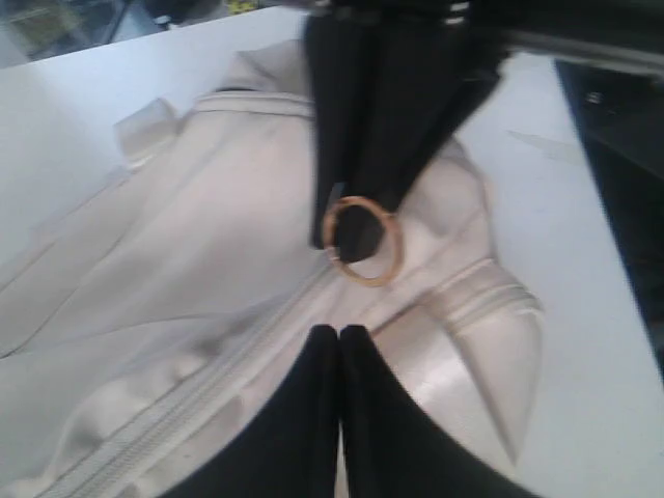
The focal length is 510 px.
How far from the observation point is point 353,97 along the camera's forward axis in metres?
0.15

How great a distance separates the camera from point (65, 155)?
22.49 inches

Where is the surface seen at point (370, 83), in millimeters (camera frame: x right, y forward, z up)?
(12, 146, 41)

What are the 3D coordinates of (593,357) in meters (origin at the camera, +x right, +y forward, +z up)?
(0.168, 0.329, -0.084)

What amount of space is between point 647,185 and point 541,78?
146 millimetres

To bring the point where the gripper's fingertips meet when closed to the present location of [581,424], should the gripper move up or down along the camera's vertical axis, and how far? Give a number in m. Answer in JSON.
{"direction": "down", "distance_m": 0.088}

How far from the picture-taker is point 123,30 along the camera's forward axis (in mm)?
1798

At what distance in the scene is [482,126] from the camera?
467mm

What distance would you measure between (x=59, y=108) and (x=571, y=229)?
589 millimetres

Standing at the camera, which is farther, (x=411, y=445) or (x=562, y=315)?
(x=562, y=315)

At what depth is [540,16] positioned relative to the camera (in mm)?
126

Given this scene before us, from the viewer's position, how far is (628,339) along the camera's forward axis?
1.079 feet

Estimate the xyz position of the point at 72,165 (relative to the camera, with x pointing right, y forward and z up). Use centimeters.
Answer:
(-27.9, 55.6, 6.5)

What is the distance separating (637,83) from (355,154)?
0.39 meters

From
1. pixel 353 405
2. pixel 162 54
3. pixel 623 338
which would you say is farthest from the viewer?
pixel 162 54

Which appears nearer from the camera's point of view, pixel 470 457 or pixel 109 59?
pixel 470 457

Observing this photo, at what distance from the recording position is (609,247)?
0.37m

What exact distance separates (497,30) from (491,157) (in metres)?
0.33

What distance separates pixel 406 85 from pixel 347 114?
19 mm

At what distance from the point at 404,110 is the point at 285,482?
4.26 inches

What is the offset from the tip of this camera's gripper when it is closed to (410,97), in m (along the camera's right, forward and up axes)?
(0.021, 0.023, 0.068)

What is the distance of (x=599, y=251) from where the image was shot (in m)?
0.37

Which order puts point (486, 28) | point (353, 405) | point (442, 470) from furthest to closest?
1. point (486, 28)
2. point (353, 405)
3. point (442, 470)

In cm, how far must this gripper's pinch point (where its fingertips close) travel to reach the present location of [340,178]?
6.1

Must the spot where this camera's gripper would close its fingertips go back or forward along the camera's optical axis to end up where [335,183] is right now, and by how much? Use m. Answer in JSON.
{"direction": "forward", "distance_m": 0.041}

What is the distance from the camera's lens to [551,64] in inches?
19.07

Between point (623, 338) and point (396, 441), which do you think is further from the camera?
point (623, 338)
